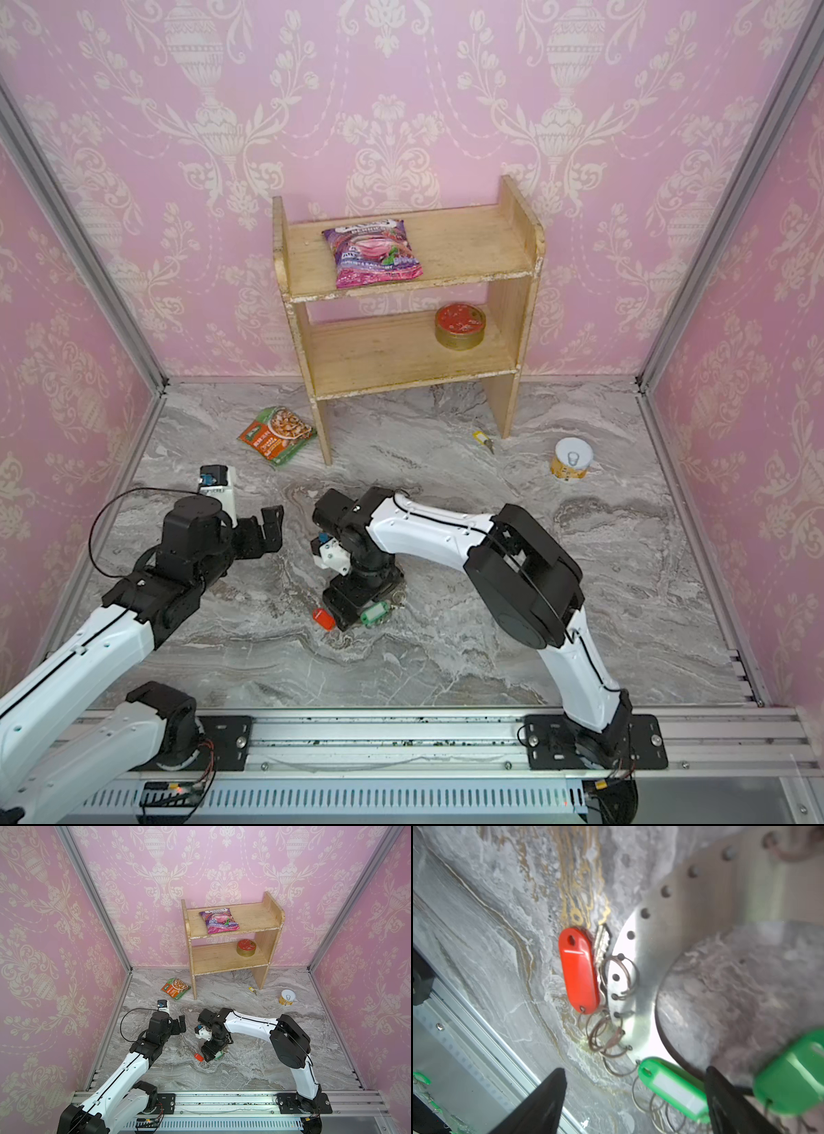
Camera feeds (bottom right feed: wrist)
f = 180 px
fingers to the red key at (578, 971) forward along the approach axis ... 29 mm
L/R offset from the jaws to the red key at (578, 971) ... Left: 29 mm
